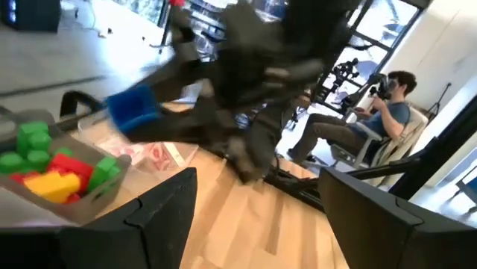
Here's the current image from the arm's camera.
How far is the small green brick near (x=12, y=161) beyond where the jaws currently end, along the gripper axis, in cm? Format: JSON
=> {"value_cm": 21.7}
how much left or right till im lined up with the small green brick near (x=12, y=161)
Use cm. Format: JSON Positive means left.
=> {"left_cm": 34.3}
